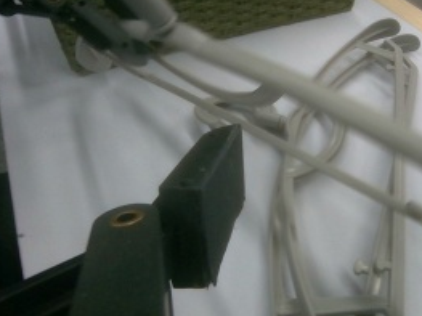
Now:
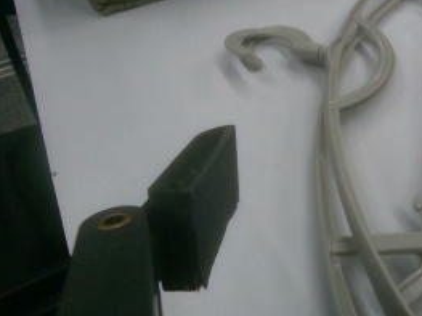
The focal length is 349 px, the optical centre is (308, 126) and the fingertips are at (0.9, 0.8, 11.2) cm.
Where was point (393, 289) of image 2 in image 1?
out of view
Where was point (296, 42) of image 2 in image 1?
[259, 112]
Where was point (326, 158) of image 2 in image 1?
[280, 223]
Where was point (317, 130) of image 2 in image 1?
[272, 198]
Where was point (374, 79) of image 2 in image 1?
[328, 147]
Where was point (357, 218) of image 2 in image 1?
[300, 283]
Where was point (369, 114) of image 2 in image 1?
[321, 181]
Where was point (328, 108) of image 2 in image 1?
[283, 176]
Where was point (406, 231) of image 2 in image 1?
[347, 293]
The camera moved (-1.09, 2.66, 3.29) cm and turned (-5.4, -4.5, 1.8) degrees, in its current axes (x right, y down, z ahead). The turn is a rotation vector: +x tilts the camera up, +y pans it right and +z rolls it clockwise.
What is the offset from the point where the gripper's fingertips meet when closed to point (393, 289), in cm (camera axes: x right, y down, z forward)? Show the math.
Same point in image 1: out of view, so can't triangulate
Depth by eye: about 17.2 cm
Right of the camera = (x - centre x) * depth / focal length = (393 - 308) * 17.2 / 349 = 4.2 cm
Down from the camera = (y - centre y) * depth / focal length = (289 - 126) * 17.2 / 349 = 8.0 cm
From the fingertips = (right, down, depth) - fingertips = (4.2, 8.0, 17.2) - (0.9, 0.8, 11.2) = (3.3, 7.2, 6.0) cm
Would closing now pinch that exact spot? no
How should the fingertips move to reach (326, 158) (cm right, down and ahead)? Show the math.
Same point in image 1: (280, 223)
Lens distortion: small
Without the rotation = (280, 223) rotated by (5.4, 4.5, -1.8) degrees = (310, 189)
Disparity in y = 189 - 158 = 31 px
Pixels from centre = 189 - 126 = 63 px
Depth = (focal length * move down - pixels from centre * move ahead) / disparity = (349 * 2.66 - 63 * 3.29) / 31 = (928.34 - 207.27) / 31 = 721.07 / 31 = 23.3 cm
Right of the camera = (x - centre x) * depth / focal length = (326 - 308) * 23.3 / 349 = 1.2 cm
Down from the camera = (y - centre y) * depth / focal length = (158 - 126) * 23.3 / 349 = 2.1 cm
From the fingertips = (right, down, depth) - fingertips = (1.2, 2.1, 23.3) - (0.9, 0.8, 11.2) = (0.3, 1.3, 12.1) cm
Would closing now pinch that exact spot? no
